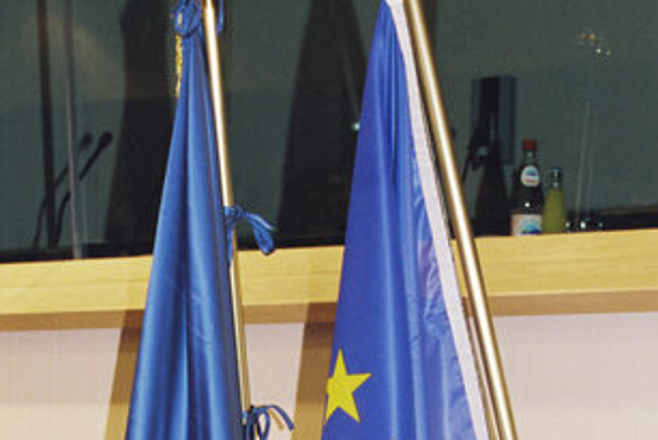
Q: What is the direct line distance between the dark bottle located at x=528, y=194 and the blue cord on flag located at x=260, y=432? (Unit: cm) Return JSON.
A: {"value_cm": 81}
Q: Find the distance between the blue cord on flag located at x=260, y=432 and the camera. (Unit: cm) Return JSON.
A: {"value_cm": 324}
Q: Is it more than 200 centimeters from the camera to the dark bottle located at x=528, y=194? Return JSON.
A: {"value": true}
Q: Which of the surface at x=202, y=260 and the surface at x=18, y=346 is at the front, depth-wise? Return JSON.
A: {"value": "surface at x=202, y=260"}
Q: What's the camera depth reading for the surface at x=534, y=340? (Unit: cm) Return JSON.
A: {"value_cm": 348}
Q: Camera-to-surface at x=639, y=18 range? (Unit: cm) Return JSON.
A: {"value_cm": 363}
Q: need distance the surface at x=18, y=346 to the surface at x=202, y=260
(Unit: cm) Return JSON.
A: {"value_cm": 89}
